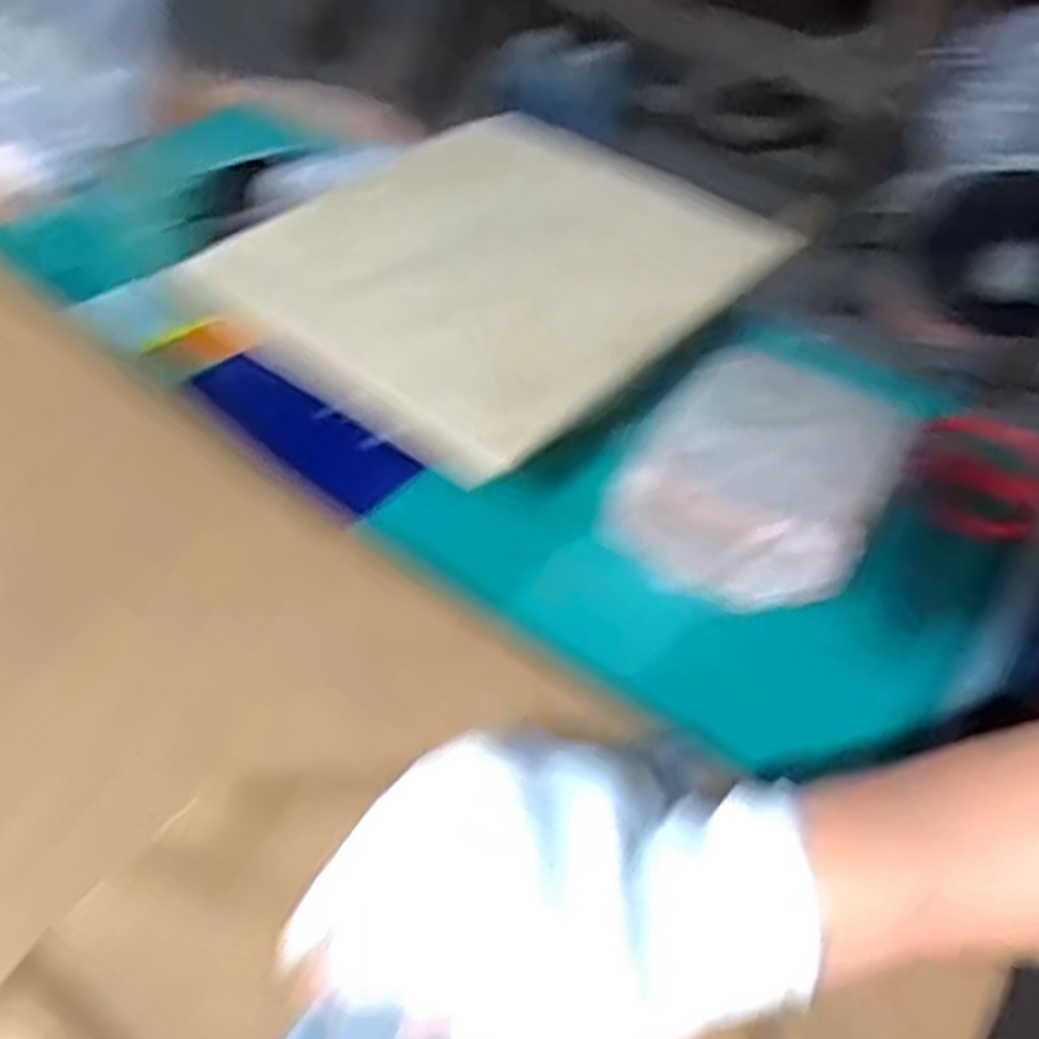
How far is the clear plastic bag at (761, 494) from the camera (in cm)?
52.9
